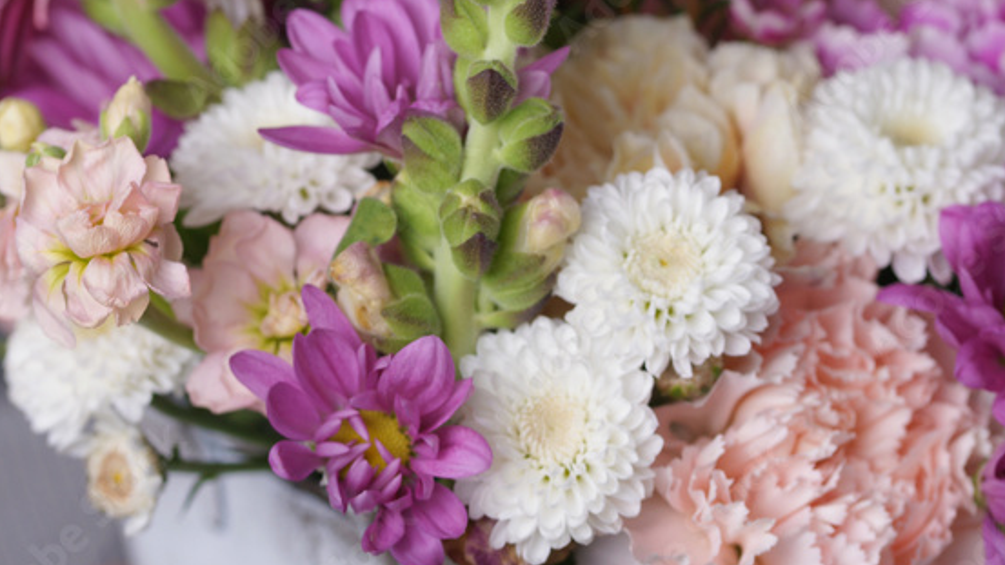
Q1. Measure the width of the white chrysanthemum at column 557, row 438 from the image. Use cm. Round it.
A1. 4 centimetres

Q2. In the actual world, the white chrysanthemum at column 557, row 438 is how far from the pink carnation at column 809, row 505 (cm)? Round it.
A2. 5 centimetres

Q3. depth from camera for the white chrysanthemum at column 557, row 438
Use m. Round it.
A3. 0.40 metres

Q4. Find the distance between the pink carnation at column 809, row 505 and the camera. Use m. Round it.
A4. 0.42 metres

